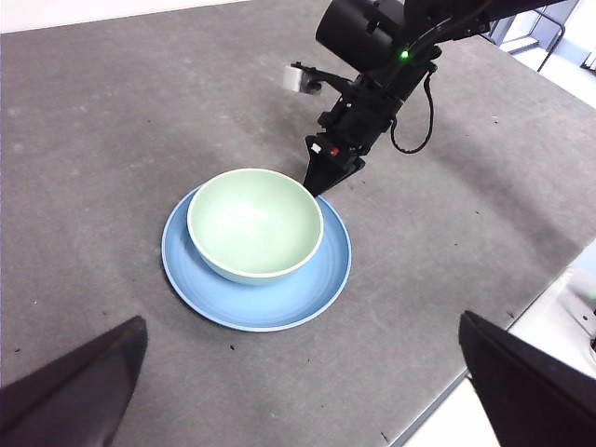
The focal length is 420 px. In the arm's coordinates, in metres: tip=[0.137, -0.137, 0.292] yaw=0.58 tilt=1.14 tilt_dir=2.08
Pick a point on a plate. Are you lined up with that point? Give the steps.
Plate: pixel (307, 298)
Going straight down, the gripper lands: below the picture
Gap right in the picture: about 0.043 m
Gap up in the picture: about 0.187 m
Picture right, in the arm's axes = (cos(yaw), sin(yaw)) = (cos(0.58), sin(0.58)) = (0.836, 0.548)
Picture up, in the arm's axes = (-sin(yaw), cos(yaw)) = (-0.548, 0.836)
Move = gap right * picture right + gap up * picture up = 0.043 * (0.836, 0.548) + 0.187 * (-0.548, 0.836) = (-0.067, 0.180) m
Target = tip + move = (0.137, -0.137) + (-0.067, 0.180) = (0.070, 0.043) m
Length of the move = sqrt((-0.067)^2 + 0.180^2) = 0.192 m
Lined up (within 0.02 m)? 0.192 >= 0.02, so no
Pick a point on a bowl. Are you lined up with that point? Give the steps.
Bowl: pixel (253, 219)
Going straight down, the gripper lands: below the picture
Gap right in the picture: about -0.022 m
Gap up in the picture: about 0.281 m
Picture right, in the arm's axes = (cos(yaw), sin(yaw)) = (cos(0.58), sin(0.58)) = (0.836, 0.548)
Picture up, in the arm's axes = (-sin(yaw), cos(yaw)) = (-0.548, 0.836)
Move = gap right * picture right + gap up * picture up = -0.022 * (0.836, 0.548) + 0.281 * (-0.548, 0.836) = (-0.172, 0.223) m
Target = tip + move = (0.137, -0.137) + (-0.172, 0.223) = (-0.035, 0.086) m
Length of the move = sqrt((-0.172)^2 + 0.223^2) = 0.282 m
Lined up (within 0.02 m)? 0.282 >= 0.02, so no
